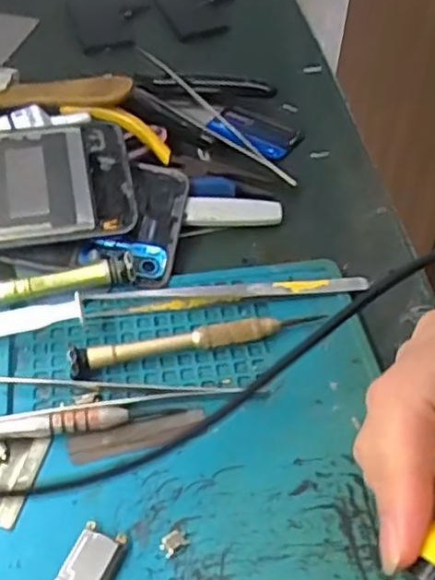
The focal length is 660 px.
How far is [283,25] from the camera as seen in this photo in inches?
19.08

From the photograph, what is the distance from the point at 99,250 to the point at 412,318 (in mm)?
153

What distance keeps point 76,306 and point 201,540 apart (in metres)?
0.114

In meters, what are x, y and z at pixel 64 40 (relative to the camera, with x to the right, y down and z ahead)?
(-0.112, -0.181, 0.494)

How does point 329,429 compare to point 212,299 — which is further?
point 212,299

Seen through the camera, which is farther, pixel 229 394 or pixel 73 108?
pixel 73 108

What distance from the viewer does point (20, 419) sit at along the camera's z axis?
0.262 m

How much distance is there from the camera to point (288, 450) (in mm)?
264

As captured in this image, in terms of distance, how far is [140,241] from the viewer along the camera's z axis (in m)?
0.328

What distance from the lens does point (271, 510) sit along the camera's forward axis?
24.6 centimetres

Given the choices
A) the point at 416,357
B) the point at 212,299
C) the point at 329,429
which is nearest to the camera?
the point at 416,357

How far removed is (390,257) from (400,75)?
93.9 cm

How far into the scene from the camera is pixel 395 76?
1.188 m

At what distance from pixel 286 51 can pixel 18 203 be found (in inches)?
9.45

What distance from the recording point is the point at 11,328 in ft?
0.946

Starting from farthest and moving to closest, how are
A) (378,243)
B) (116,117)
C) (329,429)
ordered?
(116,117) > (378,243) > (329,429)

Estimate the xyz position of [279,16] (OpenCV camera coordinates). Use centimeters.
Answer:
(4.4, -19.4, 49.1)

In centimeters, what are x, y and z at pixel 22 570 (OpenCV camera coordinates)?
(-6.9, 10.0, 22.8)

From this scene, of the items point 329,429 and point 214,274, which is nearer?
point 329,429

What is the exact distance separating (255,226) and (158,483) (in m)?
0.153

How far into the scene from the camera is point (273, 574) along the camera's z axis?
23.1cm

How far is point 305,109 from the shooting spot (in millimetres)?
416

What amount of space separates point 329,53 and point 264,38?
4.102ft
